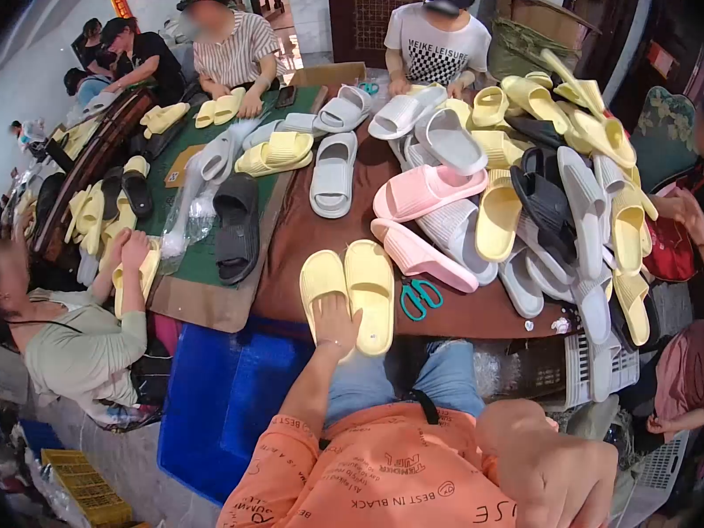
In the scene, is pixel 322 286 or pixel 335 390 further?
pixel 322 286

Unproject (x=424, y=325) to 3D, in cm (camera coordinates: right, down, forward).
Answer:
(16.0, 13.5, 57.5)

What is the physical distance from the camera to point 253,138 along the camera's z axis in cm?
78.0

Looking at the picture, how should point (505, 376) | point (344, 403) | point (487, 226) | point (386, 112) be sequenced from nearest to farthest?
point (344, 403)
point (487, 226)
point (386, 112)
point (505, 376)

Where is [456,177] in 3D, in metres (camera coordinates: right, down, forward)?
(0.226, -0.188, 0.534)

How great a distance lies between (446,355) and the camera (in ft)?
1.936

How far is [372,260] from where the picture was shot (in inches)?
23.50

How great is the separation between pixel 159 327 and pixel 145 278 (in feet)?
0.550

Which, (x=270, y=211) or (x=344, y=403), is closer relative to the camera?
(x=344, y=403)

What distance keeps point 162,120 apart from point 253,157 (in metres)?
0.743

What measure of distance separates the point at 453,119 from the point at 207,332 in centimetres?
94.3

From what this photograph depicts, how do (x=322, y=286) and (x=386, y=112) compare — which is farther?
(x=386, y=112)

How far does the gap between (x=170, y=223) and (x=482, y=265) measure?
2.835ft

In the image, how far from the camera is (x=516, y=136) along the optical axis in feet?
1.906

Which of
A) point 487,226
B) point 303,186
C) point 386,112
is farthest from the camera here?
point 303,186

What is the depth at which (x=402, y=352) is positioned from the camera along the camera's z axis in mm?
1029

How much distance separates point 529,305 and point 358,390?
1.424 feet

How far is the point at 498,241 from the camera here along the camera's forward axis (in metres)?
0.500

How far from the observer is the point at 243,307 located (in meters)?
0.592

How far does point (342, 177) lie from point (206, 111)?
31.60 inches

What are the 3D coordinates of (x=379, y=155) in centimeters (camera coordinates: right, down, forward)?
(7.9, -31.7, 75.0)

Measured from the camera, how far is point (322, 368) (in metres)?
0.429

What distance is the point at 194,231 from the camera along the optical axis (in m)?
0.684
